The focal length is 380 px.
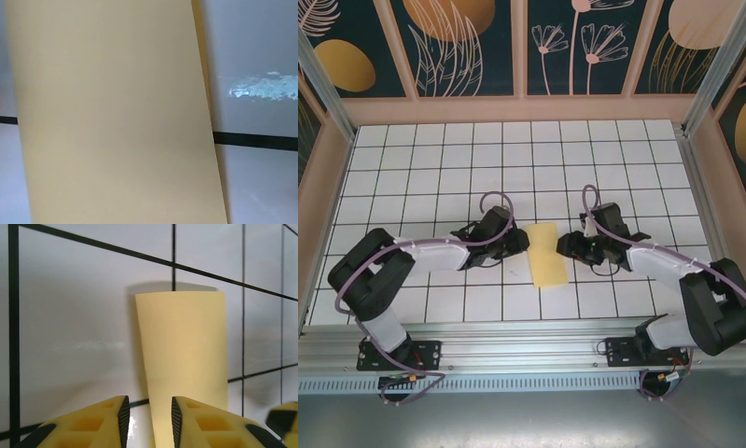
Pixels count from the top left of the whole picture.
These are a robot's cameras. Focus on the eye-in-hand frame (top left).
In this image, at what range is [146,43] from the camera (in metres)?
0.137

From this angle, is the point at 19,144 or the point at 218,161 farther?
the point at 19,144

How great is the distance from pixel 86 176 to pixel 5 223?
79mm

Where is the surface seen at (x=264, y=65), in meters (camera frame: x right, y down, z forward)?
(0.033, -0.013, 0.112)

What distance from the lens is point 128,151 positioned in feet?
0.484

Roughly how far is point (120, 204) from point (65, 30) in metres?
0.076

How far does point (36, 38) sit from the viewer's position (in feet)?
0.571

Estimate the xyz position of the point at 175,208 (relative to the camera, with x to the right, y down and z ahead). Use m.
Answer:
(0.010, 0.035, 0.136)

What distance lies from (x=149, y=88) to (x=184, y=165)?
0.030m

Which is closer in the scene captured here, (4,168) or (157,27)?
(157,27)

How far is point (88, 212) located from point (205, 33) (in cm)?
9.3

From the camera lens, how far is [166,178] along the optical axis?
0.138m

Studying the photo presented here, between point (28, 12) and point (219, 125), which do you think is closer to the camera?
point (219, 125)

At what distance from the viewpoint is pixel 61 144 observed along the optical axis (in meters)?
0.171

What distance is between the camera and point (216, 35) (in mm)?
121

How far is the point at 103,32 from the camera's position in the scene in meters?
0.148

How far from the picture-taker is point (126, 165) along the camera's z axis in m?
0.148
